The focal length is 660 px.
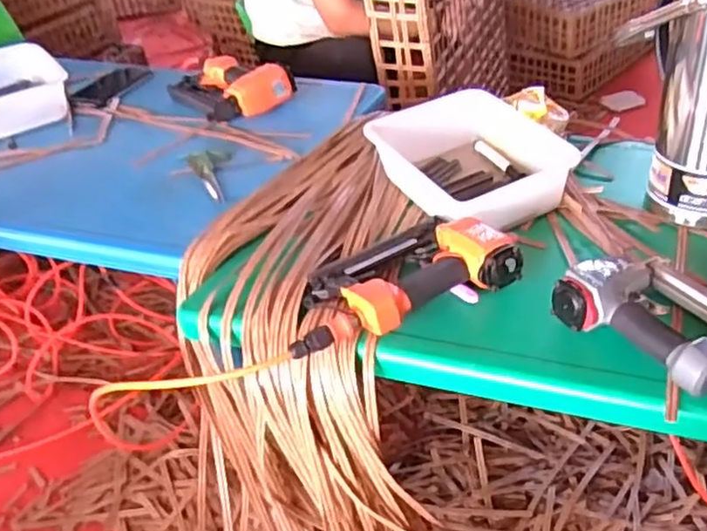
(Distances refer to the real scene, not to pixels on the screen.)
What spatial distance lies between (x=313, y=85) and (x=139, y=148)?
1.062 ft

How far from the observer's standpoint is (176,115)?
1381mm

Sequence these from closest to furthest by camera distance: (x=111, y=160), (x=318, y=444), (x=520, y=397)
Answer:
(x=520, y=397)
(x=318, y=444)
(x=111, y=160)

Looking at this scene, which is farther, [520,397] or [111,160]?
[111,160]

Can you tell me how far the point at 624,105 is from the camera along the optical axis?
238.3 cm

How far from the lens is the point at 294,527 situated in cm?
98.2

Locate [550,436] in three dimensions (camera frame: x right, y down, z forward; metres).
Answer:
(0.380, 0.328, 1.192)

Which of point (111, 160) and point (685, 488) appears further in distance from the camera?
point (111, 160)

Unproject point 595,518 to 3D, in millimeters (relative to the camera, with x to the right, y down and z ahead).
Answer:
(404, 422, 999)

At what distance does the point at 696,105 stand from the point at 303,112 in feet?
2.35

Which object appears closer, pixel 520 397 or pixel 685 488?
pixel 520 397

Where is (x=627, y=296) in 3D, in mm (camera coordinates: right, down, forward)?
(302, 32, 687)

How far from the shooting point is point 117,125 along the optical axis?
136.2 centimetres

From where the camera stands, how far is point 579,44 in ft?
7.62

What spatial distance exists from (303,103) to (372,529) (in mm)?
800

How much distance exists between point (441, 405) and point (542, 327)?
622 millimetres

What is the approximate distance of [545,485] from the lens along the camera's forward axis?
1.07m

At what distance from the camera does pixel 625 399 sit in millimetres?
626

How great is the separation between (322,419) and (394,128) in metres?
0.47

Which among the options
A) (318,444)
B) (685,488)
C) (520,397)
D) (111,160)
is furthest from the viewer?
(111,160)

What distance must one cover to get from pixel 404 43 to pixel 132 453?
39.88 inches

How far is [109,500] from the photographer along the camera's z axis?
1.27 meters

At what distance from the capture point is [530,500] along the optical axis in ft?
3.44
